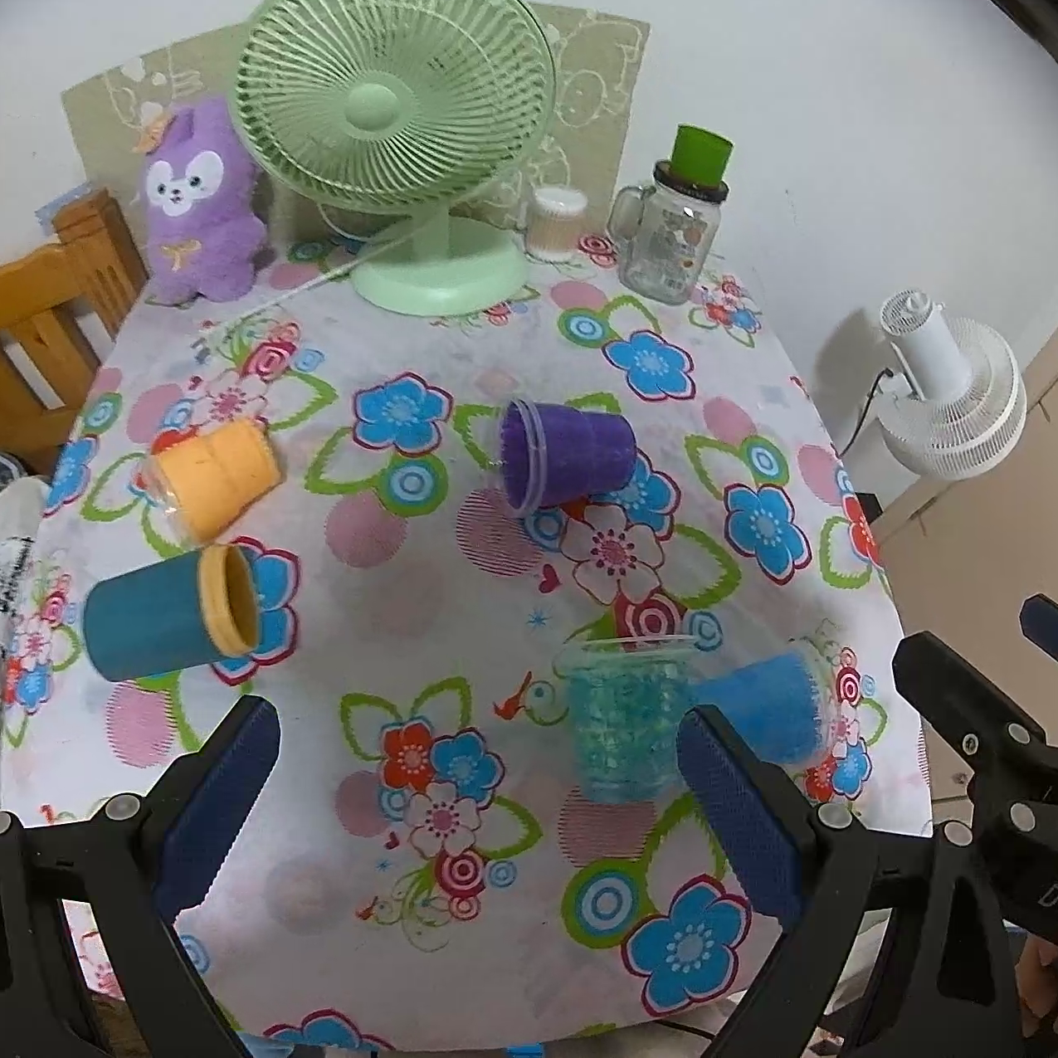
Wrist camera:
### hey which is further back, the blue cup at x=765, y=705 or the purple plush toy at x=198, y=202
the purple plush toy

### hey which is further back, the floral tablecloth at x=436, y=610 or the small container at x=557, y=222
the small container

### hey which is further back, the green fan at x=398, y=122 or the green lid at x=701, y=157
the green lid

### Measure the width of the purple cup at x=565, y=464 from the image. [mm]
59 millimetres

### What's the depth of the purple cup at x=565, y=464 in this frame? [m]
0.287 metres

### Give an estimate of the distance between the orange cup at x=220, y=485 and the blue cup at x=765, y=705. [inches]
13.3 inches

